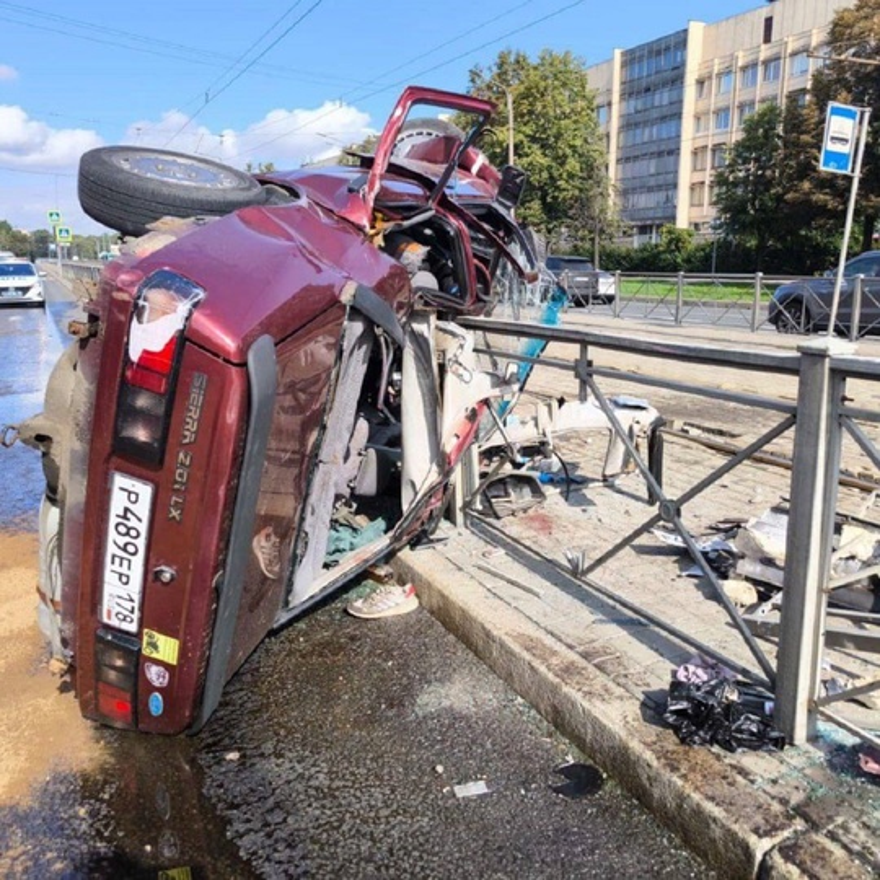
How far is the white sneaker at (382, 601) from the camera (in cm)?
411.3
